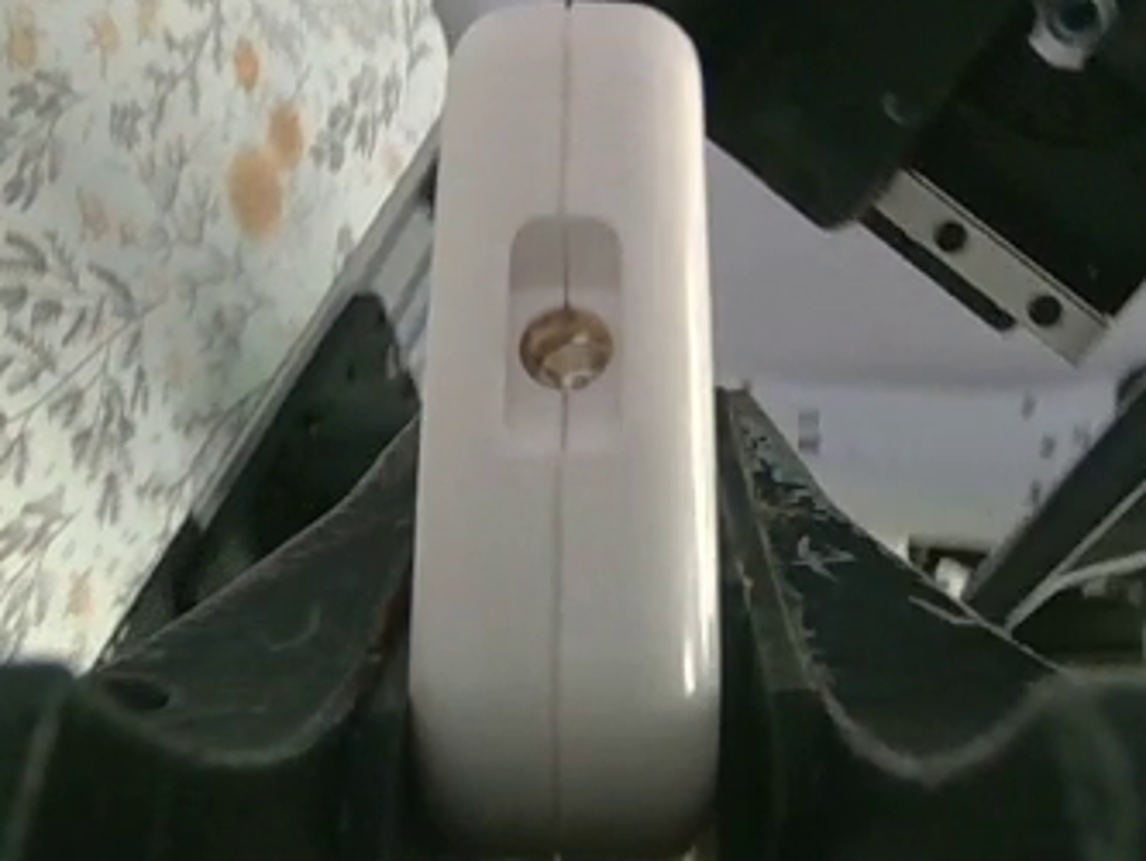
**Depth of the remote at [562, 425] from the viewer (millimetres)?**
82 mm

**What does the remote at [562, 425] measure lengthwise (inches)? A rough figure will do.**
2 in

